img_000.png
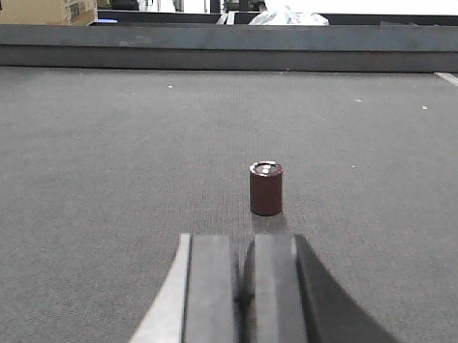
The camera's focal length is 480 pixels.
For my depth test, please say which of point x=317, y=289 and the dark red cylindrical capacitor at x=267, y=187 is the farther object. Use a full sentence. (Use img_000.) Checking point x=317, y=289 against the dark red cylindrical capacitor at x=267, y=187, the farther from the camera turns out to be the dark red cylindrical capacitor at x=267, y=187.
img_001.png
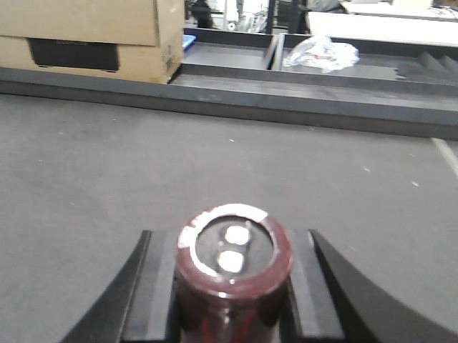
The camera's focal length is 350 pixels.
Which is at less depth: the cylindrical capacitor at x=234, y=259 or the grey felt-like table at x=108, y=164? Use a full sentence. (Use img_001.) Measured from the camera, the closer of the cylindrical capacitor at x=234, y=259 and the grey felt-like table at x=108, y=164 is the cylindrical capacitor.
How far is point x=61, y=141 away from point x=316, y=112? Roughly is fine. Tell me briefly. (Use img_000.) Point x=61, y=141 and point x=316, y=112 sit about 34 cm from each other.
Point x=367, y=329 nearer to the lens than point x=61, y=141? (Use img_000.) yes
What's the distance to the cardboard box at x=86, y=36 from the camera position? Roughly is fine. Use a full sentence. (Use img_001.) From the lens, the cardboard box at x=86, y=36 is about 90 cm away.
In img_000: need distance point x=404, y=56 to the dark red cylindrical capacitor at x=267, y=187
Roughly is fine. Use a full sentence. The actual distance between point x=404, y=56 and the dark red cylindrical capacitor at x=267, y=187 is close to 59 cm.
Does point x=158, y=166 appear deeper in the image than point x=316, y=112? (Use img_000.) no
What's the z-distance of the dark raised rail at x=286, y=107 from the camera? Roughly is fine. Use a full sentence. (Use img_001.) Measured from the camera, the dark raised rail at x=286, y=107 is 88 cm away.
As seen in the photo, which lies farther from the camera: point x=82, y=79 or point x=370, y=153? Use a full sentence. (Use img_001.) Of point x=82, y=79 and point x=370, y=153, the one farther from the camera is point x=82, y=79.
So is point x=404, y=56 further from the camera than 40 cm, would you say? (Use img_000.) yes
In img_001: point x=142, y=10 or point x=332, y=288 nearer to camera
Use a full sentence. Between point x=332, y=288 and point x=142, y=10, the nearer to the camera turns out to be point x=332, y=288.
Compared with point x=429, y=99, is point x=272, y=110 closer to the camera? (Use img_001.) yes
